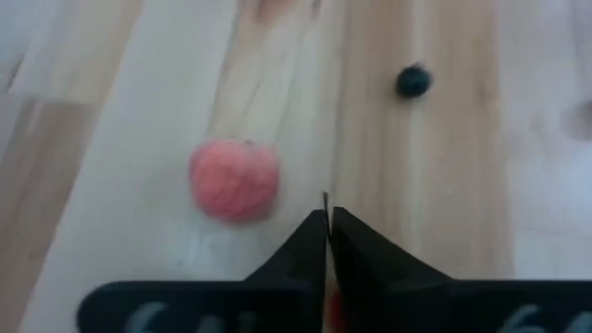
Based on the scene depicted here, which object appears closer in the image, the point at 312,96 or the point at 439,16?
the point at 312,96

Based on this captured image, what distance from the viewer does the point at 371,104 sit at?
136 millimetres

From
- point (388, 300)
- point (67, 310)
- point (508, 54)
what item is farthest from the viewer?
point (508, 54)

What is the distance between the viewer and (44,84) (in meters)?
0.125

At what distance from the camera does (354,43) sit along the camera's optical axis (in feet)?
0.476

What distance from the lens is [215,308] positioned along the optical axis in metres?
0.036

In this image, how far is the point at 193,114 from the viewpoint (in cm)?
12.7

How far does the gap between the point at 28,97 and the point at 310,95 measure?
0.118 meters

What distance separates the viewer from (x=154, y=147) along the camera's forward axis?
0.121 meters

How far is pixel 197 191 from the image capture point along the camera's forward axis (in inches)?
3.86

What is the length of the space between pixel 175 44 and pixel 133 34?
0.065 feet

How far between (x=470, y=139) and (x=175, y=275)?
0.135 meters

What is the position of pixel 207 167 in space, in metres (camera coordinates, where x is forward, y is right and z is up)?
(0.097, -0.029, 0.001)

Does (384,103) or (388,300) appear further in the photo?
(384,103)

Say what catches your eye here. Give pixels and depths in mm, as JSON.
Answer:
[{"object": "round pink berry", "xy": [234, 178], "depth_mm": 96}]

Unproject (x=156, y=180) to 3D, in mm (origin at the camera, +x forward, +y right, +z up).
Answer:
(117, -56, -4)

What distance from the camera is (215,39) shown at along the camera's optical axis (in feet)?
0.456

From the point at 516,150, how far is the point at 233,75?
0.133 metres
